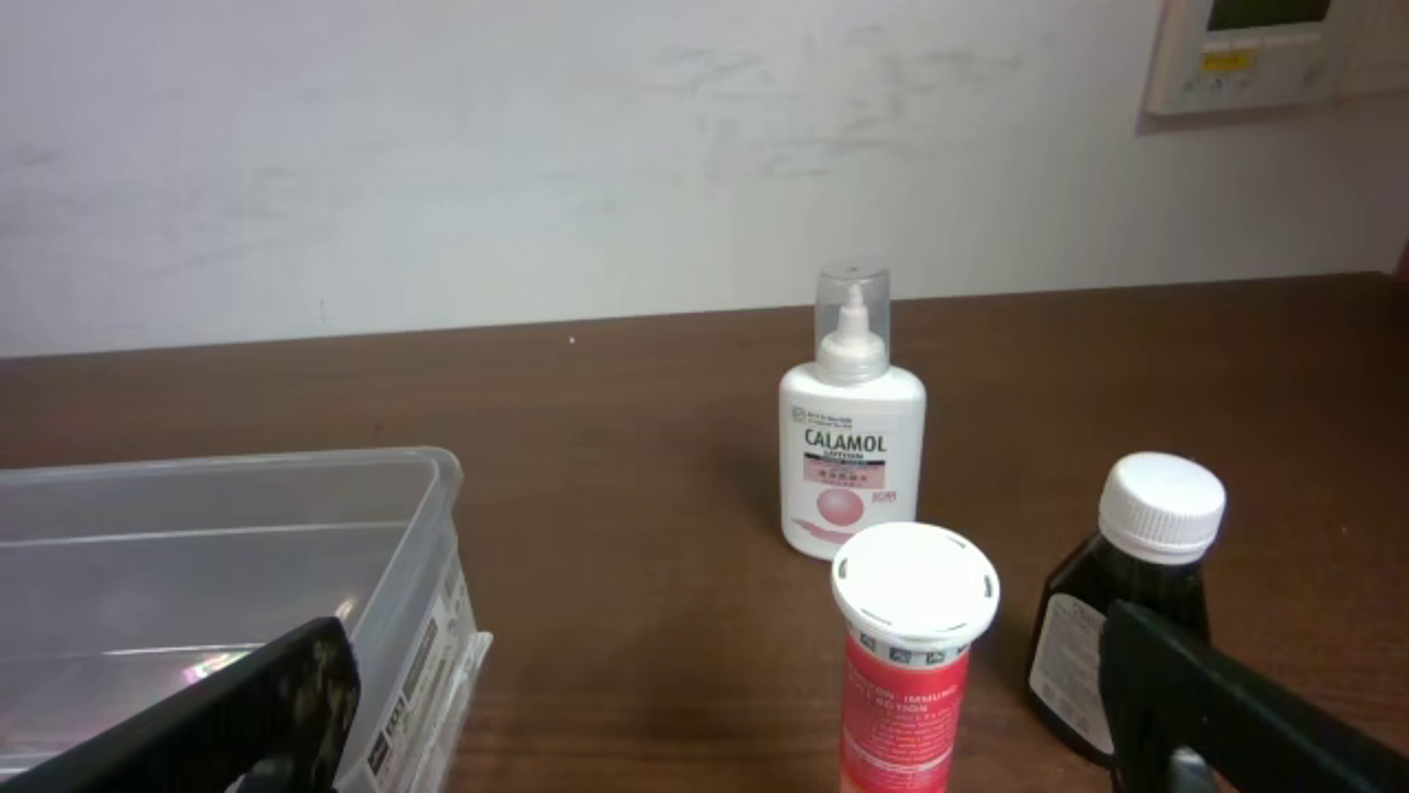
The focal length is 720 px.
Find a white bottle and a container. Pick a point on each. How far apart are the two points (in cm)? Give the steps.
White bottle: pixel (848, 397), depth: about 29.8 cm
Container: pixel (179, 558), depth: about 29.9 cm
Gap in the image plane: about 29.0 cm
Depth gap = 29.9 - 29.8 = 0.1 cm
Distance = sqrt(gap in the image plane^2 + depth gap^2) = sqrt(29.0^2 + 0.1^2) = 29.0 cm
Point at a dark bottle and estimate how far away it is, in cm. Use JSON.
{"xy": [1132, 565], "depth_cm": 21.2}
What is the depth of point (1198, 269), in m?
0.610
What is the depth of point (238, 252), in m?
0.607
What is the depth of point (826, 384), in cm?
30.5
